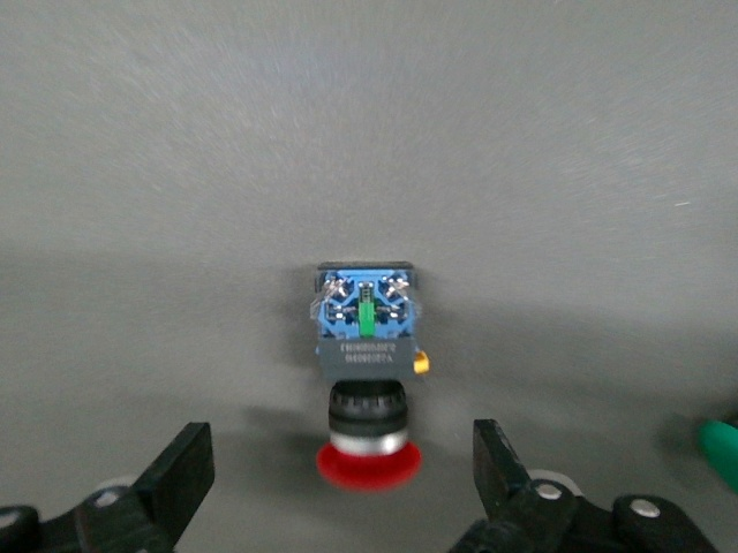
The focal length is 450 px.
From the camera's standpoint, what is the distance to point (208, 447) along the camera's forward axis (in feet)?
0.486

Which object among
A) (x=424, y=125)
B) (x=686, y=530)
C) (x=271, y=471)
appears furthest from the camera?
(x=271, y=471)

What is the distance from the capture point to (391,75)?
0.166 meters

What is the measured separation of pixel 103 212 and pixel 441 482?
0.580 ft

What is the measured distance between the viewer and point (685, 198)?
0.572 feet

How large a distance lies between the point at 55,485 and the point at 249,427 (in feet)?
0.288

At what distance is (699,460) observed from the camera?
191 millimetres

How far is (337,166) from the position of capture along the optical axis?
0.171 m

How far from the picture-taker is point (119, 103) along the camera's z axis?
166 millimetres

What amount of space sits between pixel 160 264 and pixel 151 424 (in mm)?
68

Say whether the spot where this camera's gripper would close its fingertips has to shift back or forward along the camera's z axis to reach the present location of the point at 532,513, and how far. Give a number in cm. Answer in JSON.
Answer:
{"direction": "back", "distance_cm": 6.7}

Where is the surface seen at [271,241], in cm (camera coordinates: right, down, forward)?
(-4.0, -1.6, 17.5)

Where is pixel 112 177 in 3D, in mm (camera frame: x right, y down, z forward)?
(-100, -40, 171)

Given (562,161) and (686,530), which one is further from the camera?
(562,161)

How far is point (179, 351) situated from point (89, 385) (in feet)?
0.134

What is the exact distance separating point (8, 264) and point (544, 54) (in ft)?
0.730

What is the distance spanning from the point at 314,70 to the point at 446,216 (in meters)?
0.074

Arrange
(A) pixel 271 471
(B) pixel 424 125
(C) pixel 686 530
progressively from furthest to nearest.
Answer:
(A) pixel 271 471
(B) pixel 424 125
(C) pixel 686 530

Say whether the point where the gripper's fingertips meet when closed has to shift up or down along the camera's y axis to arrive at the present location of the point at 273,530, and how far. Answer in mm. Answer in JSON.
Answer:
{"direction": "down", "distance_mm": 47}

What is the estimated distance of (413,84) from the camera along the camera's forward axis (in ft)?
0.547

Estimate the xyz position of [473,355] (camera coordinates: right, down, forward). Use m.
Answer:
(0.041, 0.030, 0.183)

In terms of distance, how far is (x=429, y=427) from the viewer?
188 mm

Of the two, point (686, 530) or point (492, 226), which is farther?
point (492, 226)

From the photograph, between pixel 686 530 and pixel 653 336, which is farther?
pixel 653 336

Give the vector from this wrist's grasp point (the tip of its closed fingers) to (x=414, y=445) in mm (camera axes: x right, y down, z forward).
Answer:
(27, 1, 8)

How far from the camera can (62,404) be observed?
18.4 cm

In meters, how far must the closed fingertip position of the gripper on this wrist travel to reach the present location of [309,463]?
0.034
